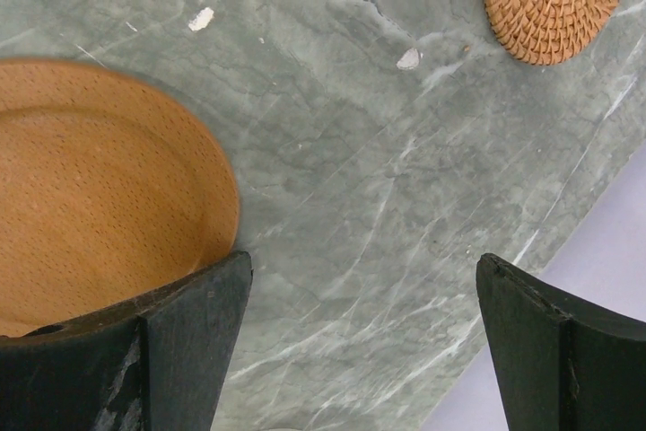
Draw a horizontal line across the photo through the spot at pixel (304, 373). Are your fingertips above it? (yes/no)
Yes.
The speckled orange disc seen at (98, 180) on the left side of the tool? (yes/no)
yes
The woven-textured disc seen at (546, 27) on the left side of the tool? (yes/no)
no
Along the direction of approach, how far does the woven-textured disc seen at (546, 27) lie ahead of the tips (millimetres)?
93 mm or so.
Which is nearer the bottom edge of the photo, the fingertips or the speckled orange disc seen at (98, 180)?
The fingertips are closer to the bottom edge than the speckled orange disc seen at (98, 180).
